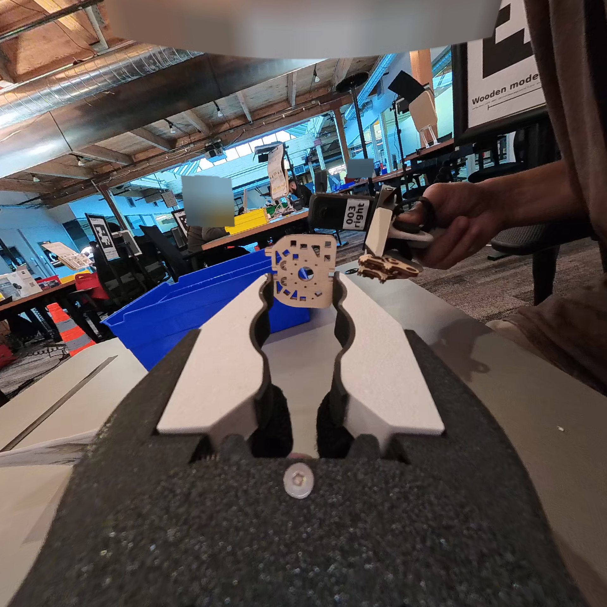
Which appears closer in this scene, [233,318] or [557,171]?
[233,318]

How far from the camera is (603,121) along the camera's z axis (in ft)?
0.681

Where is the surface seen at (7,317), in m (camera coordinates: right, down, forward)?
(-2.557, 0.121, 2.199)

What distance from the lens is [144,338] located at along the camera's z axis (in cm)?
36.8

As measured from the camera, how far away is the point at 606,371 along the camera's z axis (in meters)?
0.222

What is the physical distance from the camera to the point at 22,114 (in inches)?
116.89

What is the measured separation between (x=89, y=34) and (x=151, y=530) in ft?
15.121

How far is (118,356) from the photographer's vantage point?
516mm

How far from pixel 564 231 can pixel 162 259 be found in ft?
13.613

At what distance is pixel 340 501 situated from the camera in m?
0.047

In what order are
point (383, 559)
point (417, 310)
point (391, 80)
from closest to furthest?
point (383, 559)
point (417, 310)
point (391, 80)

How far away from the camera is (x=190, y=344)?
0.087 meters

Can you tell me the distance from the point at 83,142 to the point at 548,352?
5.271 metres

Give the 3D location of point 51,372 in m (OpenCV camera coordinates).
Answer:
(-0.543, 0.149, 0.548)

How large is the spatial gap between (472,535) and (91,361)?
0.691 meters

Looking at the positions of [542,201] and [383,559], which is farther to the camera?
[542,201]

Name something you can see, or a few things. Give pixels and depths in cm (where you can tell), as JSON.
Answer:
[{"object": "grey table", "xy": [493, 410]}, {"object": "silver screw", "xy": [298, 481], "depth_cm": 5.2}, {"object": "pale wooden plate", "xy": [304, 271]}, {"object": "blue bin", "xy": [184, 315], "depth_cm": 36.0}]

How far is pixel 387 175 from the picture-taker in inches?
121.09
